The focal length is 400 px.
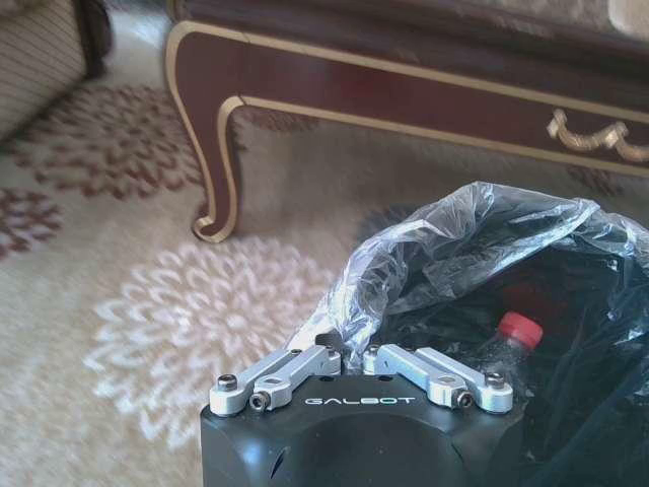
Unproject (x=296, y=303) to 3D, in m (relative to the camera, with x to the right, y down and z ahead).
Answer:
(-0.056, 0.103, 0.759)

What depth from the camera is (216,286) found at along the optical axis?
0.753 meters

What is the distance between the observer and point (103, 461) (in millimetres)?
512

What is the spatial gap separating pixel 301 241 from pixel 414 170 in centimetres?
50.6

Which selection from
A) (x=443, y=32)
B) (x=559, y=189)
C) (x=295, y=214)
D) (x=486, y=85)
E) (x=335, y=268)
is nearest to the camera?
(x=443, y=32)

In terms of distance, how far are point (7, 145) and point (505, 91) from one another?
107.6cm

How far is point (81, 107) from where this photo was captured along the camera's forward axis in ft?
3.666

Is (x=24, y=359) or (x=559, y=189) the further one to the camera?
(x=559, y=189)

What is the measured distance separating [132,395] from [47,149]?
702 millimetres

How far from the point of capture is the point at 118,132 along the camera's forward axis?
106.2 centimetres

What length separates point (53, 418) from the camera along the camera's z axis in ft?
1.760

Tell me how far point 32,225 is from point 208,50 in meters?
0.510

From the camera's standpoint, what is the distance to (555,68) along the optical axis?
1.939ft

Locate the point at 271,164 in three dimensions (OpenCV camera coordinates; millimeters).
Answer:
(-150, -231, 1092)

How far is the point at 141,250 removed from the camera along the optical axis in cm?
78.3

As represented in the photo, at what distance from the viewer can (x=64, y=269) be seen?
71.5cm

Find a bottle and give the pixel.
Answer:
(505,343)

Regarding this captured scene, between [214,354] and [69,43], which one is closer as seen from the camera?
[214,354]
